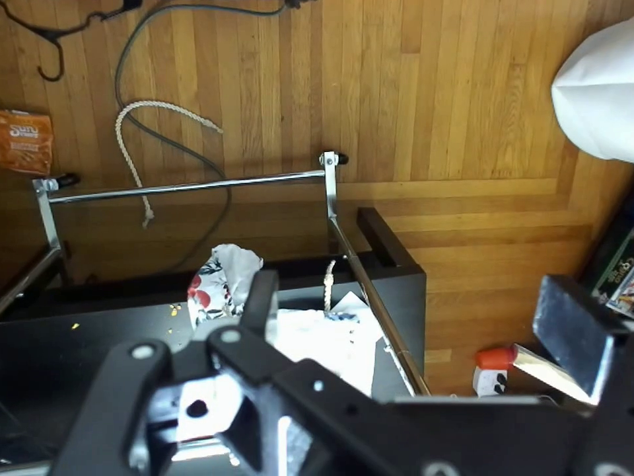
Is point (193, 293) more in the foreground than point (31, 192)? True or false? true
What's the additional depth of point (133, 252) compared with point (225, 336)? Roughly is fine. 1.2 metres behind.
depth from camera for point (582, 89)
Roughly is fine. Estimated at 1.3 metres.
How far does the camera sit from point (541, 231)? Roughly is fine. The camera is 1.5 metres from point (541, 231).
Estimate depth: point (604, 286). Roughly is fine. 1.5 metres, roughly.
What is the true 3D distance from point (582, 89) to point (31, 192)? Roughly is fine. About 1.4 metres.
